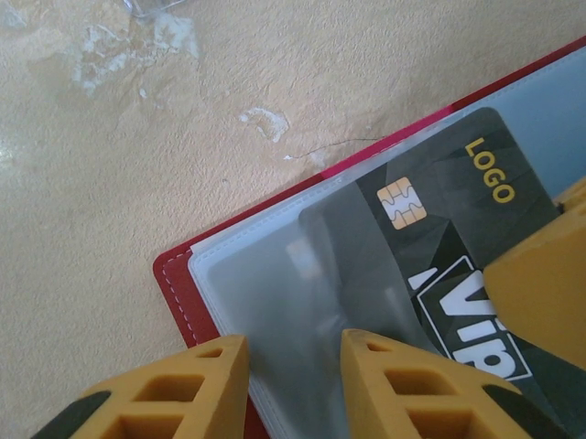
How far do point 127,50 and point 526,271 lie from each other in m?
0.126

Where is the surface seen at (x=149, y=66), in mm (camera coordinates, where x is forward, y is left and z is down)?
(113, 45, -48)

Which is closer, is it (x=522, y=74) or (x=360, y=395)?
(x=360, y=395)

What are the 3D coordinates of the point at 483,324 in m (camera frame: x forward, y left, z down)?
(0.081, -0.045, 0.025)

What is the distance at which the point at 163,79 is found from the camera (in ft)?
0.371

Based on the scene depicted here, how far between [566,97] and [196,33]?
11.4 centimetres

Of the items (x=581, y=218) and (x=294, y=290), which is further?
(x=294, y=290)

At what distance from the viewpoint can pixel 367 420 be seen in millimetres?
66

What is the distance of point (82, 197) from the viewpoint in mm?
111

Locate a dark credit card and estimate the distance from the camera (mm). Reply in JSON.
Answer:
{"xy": [458, 201], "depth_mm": 83}

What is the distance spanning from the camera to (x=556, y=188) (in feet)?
0.335

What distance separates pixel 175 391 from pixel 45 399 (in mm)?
64

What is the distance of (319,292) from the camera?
94 mm

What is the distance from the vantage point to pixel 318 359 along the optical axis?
0.093m

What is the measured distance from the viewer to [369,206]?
0.091 metres

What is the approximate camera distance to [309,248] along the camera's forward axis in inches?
3.73

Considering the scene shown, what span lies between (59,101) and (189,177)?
49 mm
